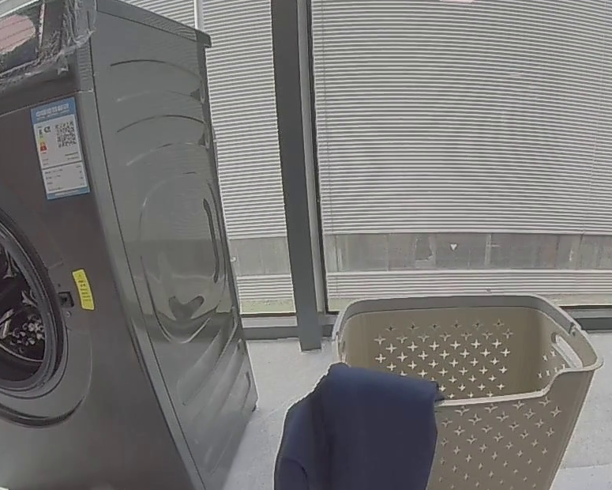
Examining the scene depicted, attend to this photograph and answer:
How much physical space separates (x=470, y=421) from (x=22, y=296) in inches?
28.71

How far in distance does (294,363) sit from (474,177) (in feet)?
2.516

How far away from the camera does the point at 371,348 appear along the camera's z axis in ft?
2.332

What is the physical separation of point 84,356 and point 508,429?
24.07 inches

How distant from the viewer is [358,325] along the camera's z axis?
690mm

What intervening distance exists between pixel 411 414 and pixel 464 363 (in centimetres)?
32.2

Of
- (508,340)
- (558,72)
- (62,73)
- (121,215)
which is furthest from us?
(558,72)

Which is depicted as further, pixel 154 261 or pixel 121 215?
pixel 154 261

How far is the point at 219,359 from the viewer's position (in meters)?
0.785

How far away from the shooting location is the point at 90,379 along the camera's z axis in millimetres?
566

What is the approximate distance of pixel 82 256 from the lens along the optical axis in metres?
0.501

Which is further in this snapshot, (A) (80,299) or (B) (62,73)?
(A) (80,299)

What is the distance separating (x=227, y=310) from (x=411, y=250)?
2.139ft

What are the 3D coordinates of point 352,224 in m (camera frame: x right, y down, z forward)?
(0.141, -0.063, 1.267)

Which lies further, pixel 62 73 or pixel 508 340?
pixel 508 340

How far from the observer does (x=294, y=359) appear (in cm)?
118.9

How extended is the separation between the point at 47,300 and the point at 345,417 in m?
0.442

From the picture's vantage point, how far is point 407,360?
71.8 centimetres

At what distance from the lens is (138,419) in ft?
1.886

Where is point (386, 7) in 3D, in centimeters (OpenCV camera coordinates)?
(19.5, -66.4, 107.1)

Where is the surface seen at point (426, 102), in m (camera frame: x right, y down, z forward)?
(0.328, -0.415, 1.127)

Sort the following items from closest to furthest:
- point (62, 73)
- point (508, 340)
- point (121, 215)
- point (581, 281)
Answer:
point (62, 73) < point (121, 215) < point (508, 340) < point (581, 281)

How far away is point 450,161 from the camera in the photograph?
1165 mm
